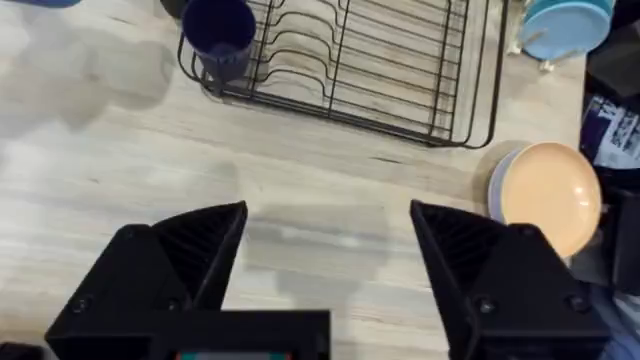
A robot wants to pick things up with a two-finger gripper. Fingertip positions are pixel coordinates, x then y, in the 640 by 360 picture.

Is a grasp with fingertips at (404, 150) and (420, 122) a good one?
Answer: Yes

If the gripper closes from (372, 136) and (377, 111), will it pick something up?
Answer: Yes

